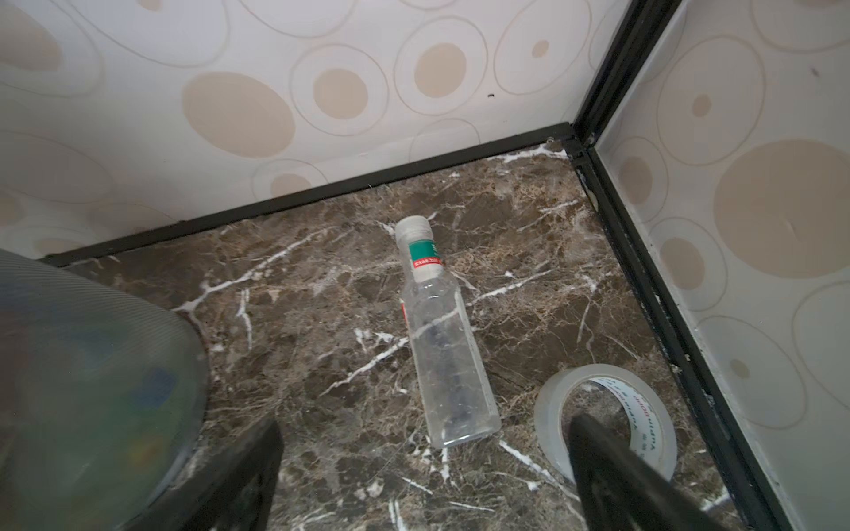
The bottle near 461,413 stays put; if you carried the tape near 653,434 there, would you move it right or left across the image?
A) right B) left
Answer: B
Is the bottle near 461,413 more than 30 millimeters wide from edge to edge?
A) No B) Yes
Answer: B
